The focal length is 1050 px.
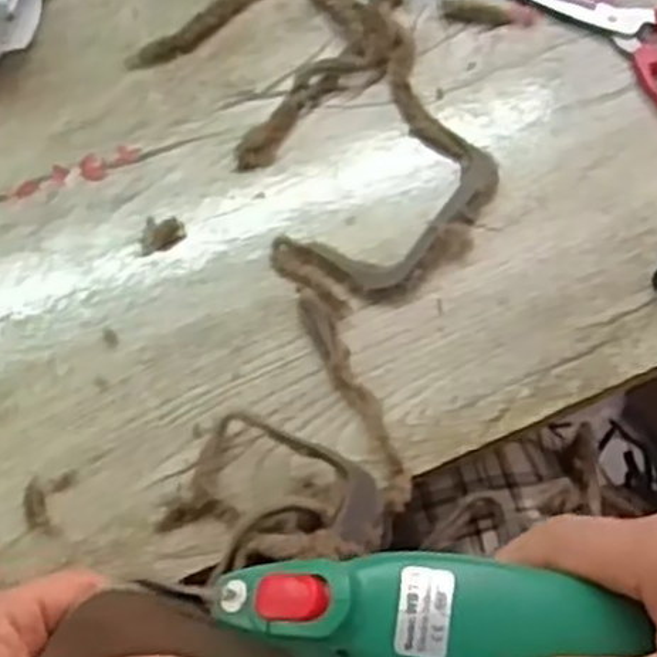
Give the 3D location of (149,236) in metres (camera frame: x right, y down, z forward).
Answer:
(-0.089, -0.046, 0.526)

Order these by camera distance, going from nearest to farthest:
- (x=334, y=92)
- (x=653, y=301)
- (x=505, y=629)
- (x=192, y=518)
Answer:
(x=505, y=629) < (x=192, y=518) < (x=653, y=301) < (x=334, y=92)

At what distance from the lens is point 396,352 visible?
498 mm

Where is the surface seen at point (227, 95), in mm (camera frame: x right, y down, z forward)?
(-55, -126, 566)

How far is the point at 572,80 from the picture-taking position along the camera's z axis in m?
0.571

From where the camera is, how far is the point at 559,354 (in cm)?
49.7

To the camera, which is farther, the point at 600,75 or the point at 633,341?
the point at 600,75

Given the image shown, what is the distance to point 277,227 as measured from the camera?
1.739 ft

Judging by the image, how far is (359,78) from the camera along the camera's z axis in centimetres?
57.1

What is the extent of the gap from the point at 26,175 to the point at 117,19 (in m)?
0.114

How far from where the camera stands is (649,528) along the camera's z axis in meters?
0.318

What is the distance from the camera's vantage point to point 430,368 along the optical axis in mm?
497

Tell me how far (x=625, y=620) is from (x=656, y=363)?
0.199 meters

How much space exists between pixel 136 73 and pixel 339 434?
23.8 centimetres

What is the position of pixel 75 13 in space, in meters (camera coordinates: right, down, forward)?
(-0.143, -0.178, 0.591)

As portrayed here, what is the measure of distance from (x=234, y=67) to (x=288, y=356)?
6.92 inches

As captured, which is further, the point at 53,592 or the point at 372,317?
the point at 372,317

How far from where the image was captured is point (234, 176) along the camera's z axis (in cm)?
54.3

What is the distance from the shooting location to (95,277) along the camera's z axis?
51.7cm

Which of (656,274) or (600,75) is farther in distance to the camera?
(600,75)

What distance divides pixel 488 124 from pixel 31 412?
0.901 feet

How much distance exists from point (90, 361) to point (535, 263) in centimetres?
22.1

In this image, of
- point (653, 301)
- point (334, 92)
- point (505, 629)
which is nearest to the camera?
point (505, 629)
